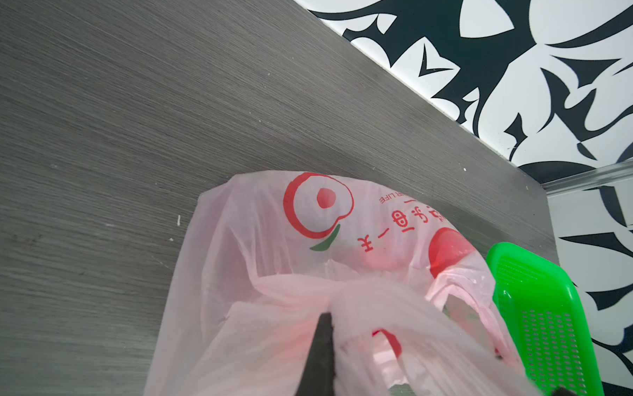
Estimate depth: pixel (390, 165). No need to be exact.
roughly 406 millimetres
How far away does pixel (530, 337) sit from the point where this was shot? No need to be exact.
roughly 420 millimetres
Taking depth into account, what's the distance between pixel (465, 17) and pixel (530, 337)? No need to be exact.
roughly 563 millimetres
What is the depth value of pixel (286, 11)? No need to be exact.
roughly 387 millimetres
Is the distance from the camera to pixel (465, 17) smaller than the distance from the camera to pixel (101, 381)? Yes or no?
no
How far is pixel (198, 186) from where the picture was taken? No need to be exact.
roughly 260 millimetres
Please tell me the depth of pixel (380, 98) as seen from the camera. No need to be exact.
roughly 441 millimetres
